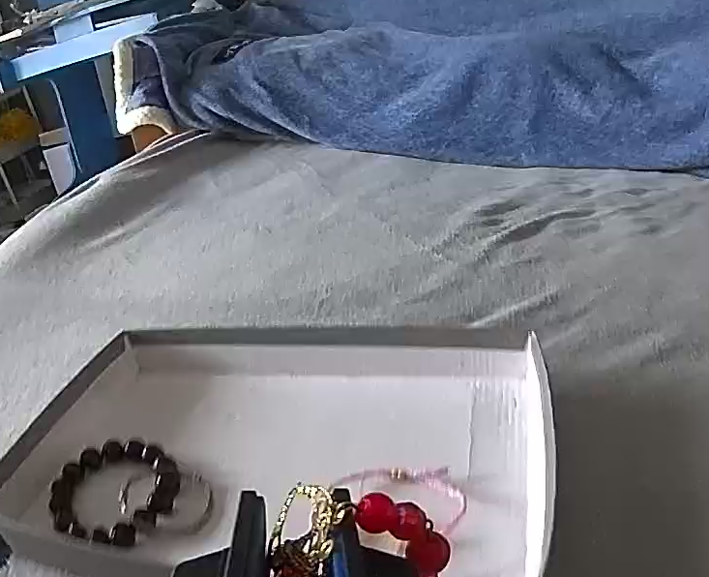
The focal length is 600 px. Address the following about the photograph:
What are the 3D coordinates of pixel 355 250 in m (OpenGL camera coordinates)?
(0.001, 0.036, -0.565)

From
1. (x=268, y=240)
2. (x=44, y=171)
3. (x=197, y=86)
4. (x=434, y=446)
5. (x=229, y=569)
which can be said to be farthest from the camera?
(x=44, y=171)

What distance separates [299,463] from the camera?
0.324m

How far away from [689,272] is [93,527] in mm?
504

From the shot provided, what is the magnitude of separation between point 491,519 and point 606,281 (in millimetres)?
276

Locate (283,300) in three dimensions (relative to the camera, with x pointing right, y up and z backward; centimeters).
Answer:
(-6.0, -1.0, -50.2)

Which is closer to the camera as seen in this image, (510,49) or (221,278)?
(221,278)

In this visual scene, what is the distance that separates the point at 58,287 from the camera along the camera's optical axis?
58.5cm

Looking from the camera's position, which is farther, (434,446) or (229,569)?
(434,446)

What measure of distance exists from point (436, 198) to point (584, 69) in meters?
0.347

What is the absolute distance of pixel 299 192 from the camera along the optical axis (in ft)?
2.487

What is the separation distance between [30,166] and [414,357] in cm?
215.7

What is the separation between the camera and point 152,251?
642mm

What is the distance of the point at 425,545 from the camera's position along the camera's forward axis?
127mm

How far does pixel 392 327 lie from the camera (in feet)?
1.219

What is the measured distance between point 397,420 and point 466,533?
94mm

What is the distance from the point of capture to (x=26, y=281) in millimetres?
597

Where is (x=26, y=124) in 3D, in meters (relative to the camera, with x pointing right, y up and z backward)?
(-1.229, 0.671, -1.985)

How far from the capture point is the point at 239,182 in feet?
2.721

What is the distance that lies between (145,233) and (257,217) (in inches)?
5.51

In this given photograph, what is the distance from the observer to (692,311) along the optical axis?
0.418 metres

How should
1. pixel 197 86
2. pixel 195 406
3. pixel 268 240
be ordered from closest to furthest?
pixel 195 406 → pixel 268 240 → pixel 197 86
